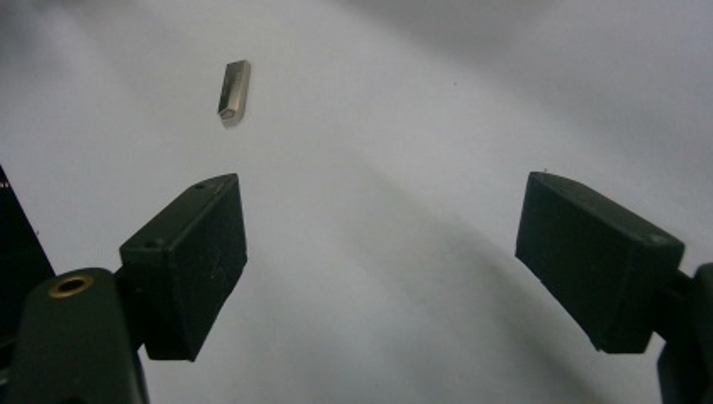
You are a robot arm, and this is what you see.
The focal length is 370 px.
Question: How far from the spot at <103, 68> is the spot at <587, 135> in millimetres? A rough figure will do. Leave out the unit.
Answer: 275

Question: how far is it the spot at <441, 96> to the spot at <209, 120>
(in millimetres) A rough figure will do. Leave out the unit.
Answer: 116

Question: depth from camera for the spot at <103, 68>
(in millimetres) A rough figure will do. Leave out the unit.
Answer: 235

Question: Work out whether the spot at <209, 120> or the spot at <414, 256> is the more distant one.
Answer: spot at <209, 120>

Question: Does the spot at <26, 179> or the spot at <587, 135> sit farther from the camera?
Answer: spot at <26, 179>

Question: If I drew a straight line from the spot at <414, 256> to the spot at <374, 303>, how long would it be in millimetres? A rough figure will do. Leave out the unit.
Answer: 22

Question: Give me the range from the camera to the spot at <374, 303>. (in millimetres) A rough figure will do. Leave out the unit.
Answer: 126

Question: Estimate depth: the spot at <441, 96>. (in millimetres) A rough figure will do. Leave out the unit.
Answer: 152

